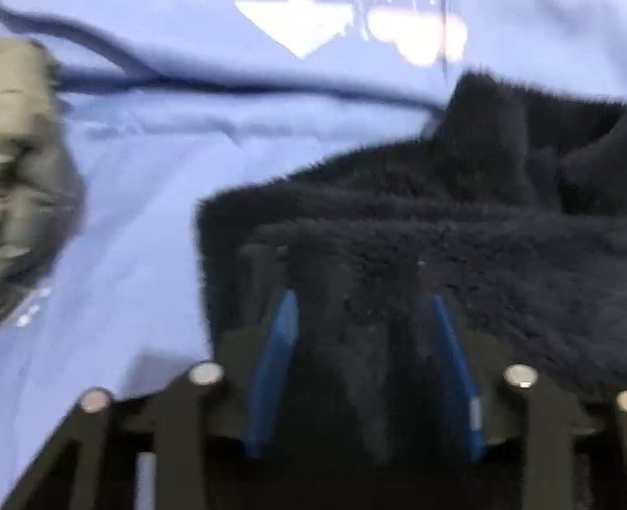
Is the surface at 217,428 nearer than 1 inch to the camera or not?
No
Locate the blue printed bedsheet and estimate the distance from the camera (inches).
156,165, 9.5 inches
